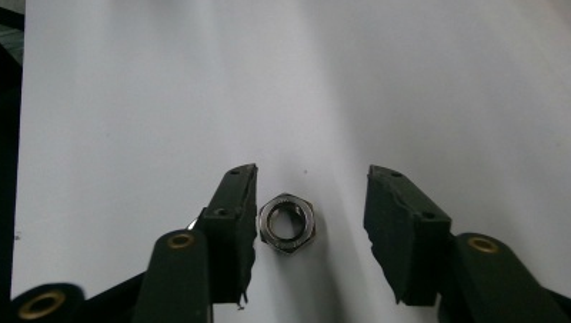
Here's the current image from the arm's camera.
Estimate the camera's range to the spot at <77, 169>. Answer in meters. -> Around 0.14 m.
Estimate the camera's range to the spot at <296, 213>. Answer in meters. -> Around 0.13 m.
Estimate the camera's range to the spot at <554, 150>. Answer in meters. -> Around 0.14 m.
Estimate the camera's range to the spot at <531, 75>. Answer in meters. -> Around 0.15 m.
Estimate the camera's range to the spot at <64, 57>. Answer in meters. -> Around 0.17 m.
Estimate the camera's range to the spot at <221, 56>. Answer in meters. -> Around 0.16 m.
